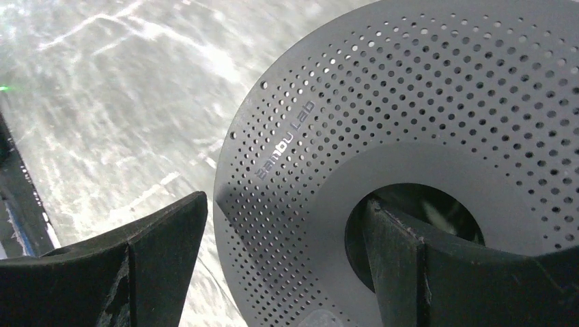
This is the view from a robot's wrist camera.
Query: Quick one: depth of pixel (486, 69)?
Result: 9.9 cm
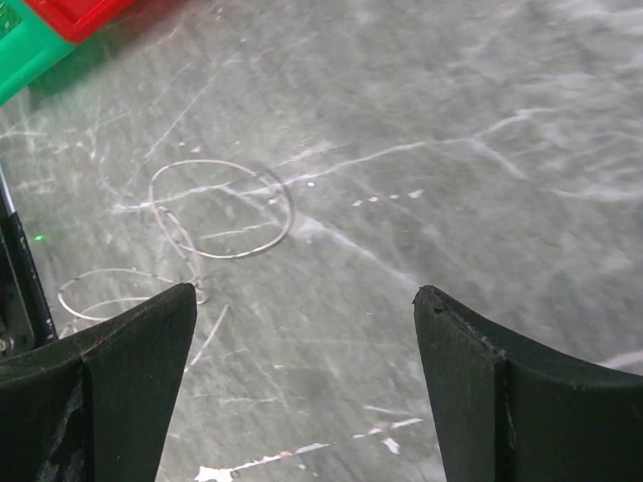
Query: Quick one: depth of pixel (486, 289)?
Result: 19.7 cm
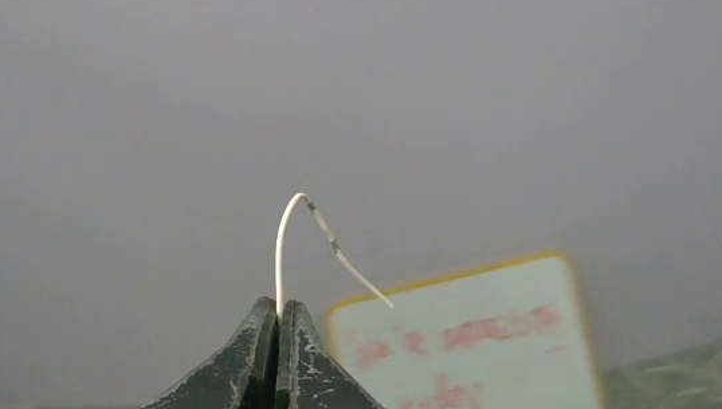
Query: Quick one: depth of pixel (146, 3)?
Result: 57.5 cm
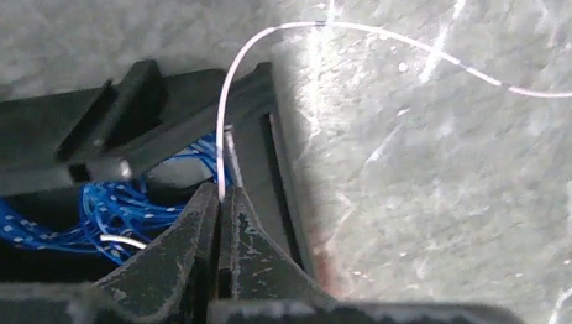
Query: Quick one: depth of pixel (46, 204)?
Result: 27.1 cm
